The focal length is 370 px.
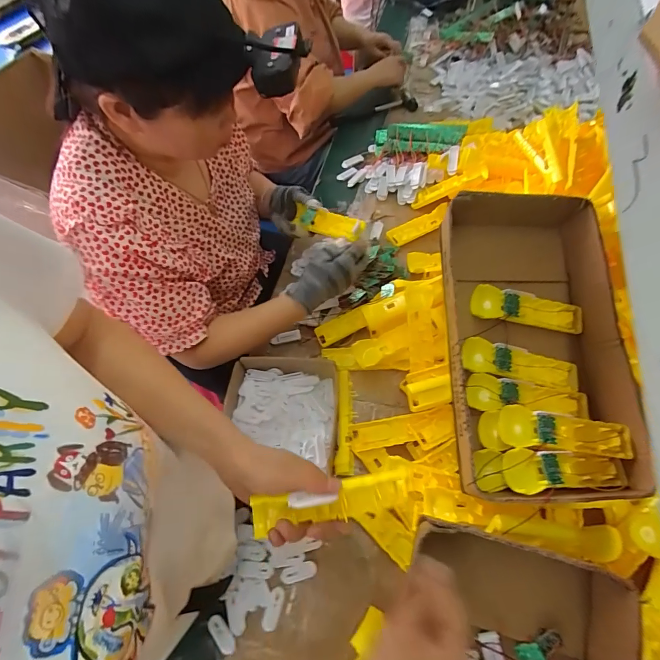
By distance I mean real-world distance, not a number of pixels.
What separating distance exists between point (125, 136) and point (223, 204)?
0.716 feet

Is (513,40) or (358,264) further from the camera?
(513,40)

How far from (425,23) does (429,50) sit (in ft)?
0.487

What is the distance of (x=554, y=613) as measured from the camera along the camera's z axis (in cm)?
41.4

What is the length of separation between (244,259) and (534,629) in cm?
67.2

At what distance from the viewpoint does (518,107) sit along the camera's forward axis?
3.231ft

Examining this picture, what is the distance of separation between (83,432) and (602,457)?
55.8 cm

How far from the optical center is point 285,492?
35.4cm

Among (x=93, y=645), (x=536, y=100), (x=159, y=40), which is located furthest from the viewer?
(x=536, y=100)

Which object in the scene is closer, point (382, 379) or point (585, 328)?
point (585, 328)

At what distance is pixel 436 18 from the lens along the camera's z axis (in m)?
1.182

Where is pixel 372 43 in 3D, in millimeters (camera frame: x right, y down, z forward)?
(127, -846, 1081)

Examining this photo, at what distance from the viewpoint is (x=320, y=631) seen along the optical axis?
0.491 meters

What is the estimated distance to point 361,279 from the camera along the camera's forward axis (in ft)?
2.325

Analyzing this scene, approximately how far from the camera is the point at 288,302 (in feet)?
1.847

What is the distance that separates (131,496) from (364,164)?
88.7 centimetres

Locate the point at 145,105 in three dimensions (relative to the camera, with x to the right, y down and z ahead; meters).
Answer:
(-0.200, -0.243, 0.396)

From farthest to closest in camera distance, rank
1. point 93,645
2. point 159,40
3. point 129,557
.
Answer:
point 159,40 > point 129,557 > point 93,645

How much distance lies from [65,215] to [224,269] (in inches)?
9.04

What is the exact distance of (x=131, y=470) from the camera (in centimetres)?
23.1

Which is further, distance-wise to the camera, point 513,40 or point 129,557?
point 513,40

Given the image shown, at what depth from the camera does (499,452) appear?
0.478 m

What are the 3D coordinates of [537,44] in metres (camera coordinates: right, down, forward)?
(0.600, -0.828, 1.059)
